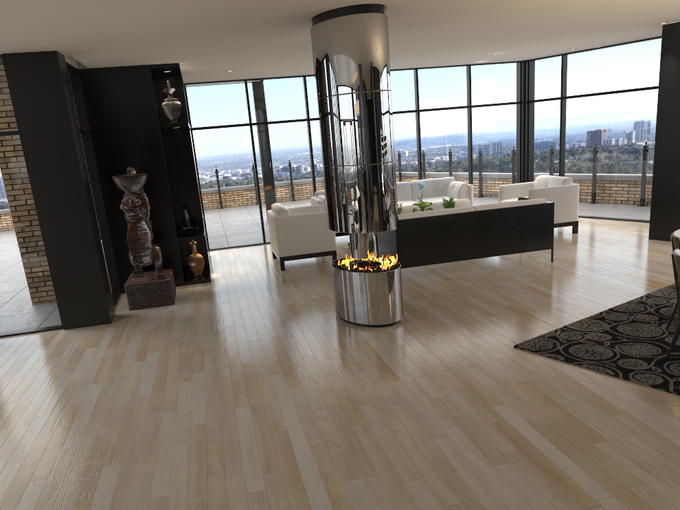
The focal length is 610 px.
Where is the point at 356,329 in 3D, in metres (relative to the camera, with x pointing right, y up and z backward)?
(0.15, -0.69, -5.64)

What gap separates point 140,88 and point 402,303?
4265mm

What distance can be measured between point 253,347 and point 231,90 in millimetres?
6163

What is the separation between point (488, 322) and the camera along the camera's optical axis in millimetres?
5522

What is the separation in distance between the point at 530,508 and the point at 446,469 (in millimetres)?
511

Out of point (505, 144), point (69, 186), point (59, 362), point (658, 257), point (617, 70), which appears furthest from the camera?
point (505, 144)

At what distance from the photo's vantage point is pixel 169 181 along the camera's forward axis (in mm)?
8049

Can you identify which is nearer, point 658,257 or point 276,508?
point 276,508

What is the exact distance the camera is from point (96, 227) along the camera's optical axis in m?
6.56

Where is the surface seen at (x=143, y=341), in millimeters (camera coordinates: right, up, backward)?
(-1892, -834, -5794)

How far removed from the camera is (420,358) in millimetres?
4762

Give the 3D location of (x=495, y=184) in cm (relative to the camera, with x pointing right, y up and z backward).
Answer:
(293, 132, -1162)

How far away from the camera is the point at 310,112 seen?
1065cm

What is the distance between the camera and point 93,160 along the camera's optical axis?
24.8 feet

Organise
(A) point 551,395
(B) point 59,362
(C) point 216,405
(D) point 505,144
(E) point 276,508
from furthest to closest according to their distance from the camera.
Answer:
1. (D) point 505,144
2. (B) point 59,362
3. (C) point 216,405
4. (A) point 551,395
5. (E) point 276,508

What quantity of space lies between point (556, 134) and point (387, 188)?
676 centimetres

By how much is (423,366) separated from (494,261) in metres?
3.69

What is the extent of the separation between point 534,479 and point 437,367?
161 centimetres

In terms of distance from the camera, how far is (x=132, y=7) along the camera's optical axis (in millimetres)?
4511

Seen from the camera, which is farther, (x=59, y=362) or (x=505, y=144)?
(x=505, y=144)

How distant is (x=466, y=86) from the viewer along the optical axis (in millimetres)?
11171

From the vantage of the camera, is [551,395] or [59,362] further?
[59,362]

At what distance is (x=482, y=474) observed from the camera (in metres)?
3.07
